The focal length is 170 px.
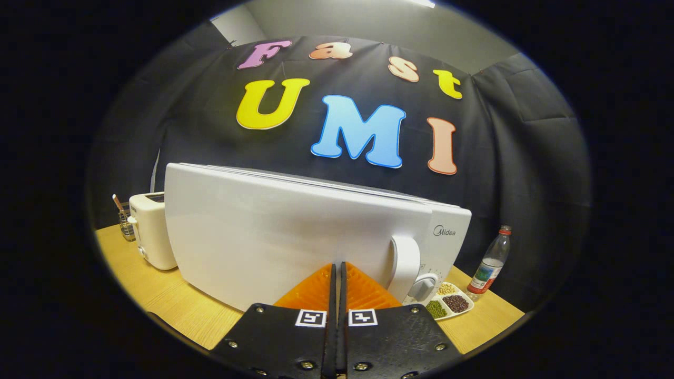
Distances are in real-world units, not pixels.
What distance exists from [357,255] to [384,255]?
0.077 ft

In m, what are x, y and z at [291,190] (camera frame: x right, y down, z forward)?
(-0.040, -0.005, 0.132)

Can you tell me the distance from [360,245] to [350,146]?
52.6 cm

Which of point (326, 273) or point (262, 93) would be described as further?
point (262, 93)

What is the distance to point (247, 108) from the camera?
56.8 cm

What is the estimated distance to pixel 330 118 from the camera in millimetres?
594

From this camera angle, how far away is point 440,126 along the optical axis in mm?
629

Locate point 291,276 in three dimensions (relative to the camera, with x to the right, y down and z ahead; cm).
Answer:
(-4.8, 8.7, 14.2)

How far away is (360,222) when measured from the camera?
13.6 cm

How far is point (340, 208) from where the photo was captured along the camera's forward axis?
0.134m

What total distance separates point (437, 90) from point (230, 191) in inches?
40.02

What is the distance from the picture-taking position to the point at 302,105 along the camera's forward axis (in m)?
0.587

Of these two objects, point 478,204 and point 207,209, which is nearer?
point 207,209

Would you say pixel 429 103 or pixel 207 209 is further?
pixel 429 103

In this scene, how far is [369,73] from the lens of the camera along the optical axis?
1.995ft

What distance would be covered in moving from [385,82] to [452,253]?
819 mm

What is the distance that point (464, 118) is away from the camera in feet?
2.098
